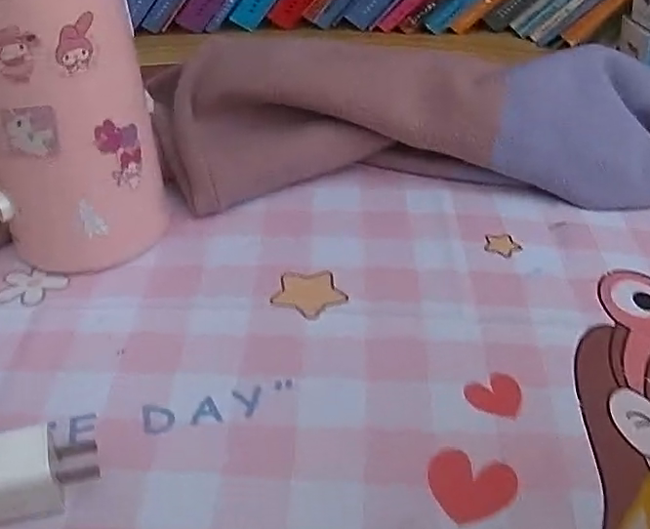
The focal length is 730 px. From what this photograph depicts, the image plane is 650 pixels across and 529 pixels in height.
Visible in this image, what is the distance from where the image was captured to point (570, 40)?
0.518 metres

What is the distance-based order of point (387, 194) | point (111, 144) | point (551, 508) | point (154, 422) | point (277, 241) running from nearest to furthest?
1. point (551, 508)
2. point (154, 422)
3. point (111, 144)
4. point (277, 241)
5. point (387, 194)

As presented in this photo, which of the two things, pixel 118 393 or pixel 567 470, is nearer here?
pixel 567 470

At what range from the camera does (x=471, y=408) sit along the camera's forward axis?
0.282 metres

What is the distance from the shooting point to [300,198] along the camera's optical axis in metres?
0.408

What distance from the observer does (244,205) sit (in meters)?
0.404

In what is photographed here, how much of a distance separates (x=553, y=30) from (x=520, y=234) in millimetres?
227

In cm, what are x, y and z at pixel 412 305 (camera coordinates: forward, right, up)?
(33.4, 4.0, -1.8)

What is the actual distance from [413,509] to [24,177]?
0.745ft

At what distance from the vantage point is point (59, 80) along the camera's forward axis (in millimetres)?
298

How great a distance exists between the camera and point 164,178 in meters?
0.408

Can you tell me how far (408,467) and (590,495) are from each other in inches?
2.79

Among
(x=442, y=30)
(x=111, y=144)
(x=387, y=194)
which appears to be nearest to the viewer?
(x=111, y=144)

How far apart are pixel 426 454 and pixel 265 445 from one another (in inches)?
2.39

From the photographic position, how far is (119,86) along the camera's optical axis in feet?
1.057

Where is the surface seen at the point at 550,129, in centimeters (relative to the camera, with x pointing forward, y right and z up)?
(40.3, 13.1, 8.1)

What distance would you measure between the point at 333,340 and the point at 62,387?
11.7 centimetres

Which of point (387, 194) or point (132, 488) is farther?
point (387, 194)

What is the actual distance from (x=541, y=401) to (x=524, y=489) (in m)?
0.047

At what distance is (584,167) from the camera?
40.5cm

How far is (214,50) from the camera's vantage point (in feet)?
1.475

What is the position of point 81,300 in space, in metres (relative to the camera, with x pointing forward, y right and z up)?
(0.337, -0.116, -0.016)

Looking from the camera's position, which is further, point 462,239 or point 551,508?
point 462,239
